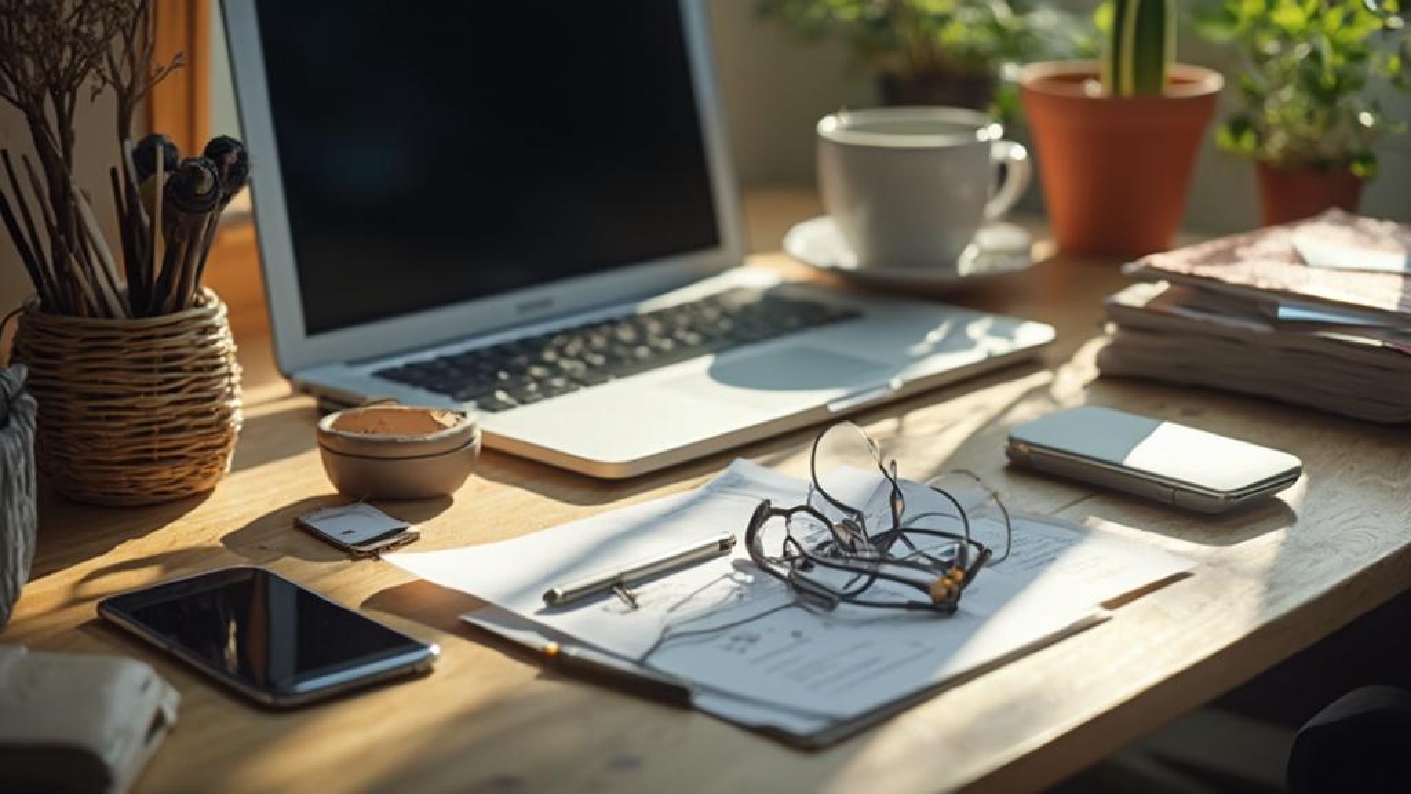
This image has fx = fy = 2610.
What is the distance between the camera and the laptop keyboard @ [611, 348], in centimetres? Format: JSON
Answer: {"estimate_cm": 139.2}
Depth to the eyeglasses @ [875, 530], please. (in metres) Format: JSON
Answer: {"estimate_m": 1.140}
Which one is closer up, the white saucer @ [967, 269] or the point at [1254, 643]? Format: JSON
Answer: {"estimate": "point at [1254, 643]"}
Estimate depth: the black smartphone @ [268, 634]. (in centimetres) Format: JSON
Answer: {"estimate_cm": 102.8}
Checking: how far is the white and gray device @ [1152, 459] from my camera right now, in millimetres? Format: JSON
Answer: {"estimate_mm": 1194}
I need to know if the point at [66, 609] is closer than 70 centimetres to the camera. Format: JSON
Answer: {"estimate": false}
